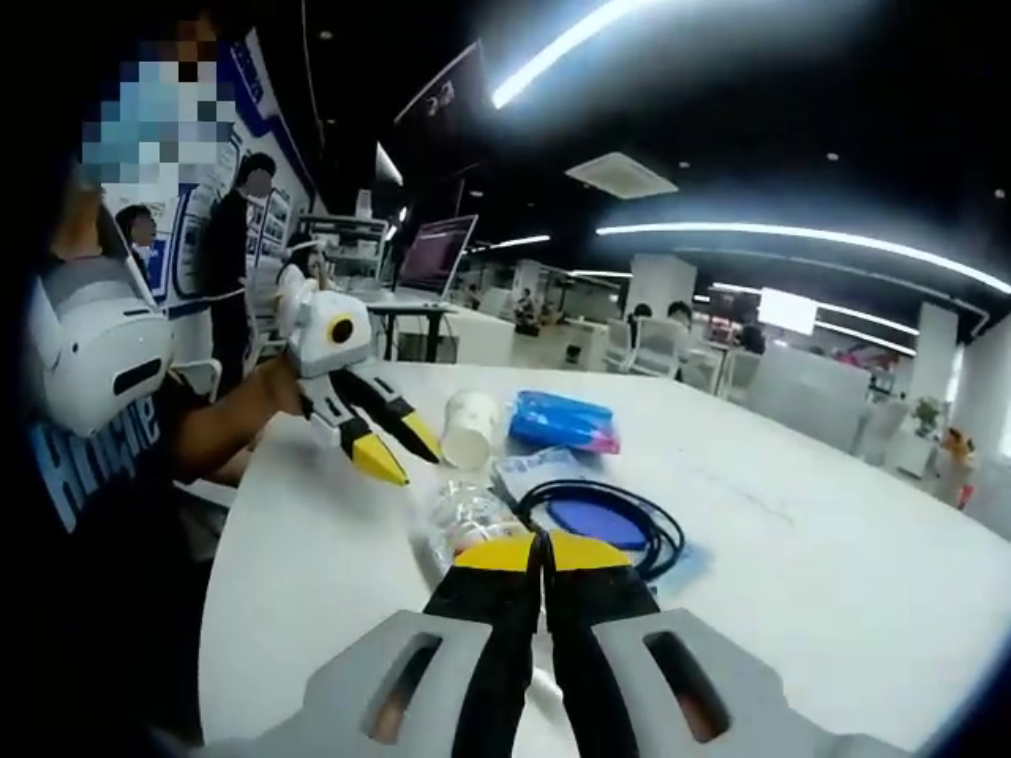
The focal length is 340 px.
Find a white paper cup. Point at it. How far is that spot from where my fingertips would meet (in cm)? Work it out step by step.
Where the fingertips would meet: at (564, 522), depth ≈ 12.8 cm
White paper cup: at (468, 433), depth ≈ 33.8 cm
Ahead = object depth - fingertip depth = 33.8 - 12.8 = 21.0 cm
Right of the fingertips ≈ -8.1 cm
Down from the fingertips ≈ -0.6 cm
Distance = √(ahead² + right² + down²) = √(21.0² + (-8.1)² + (-0.6)²) = 22.5 cm
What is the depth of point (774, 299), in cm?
265.1
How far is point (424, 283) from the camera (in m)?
0.853
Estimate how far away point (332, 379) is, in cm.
27.3
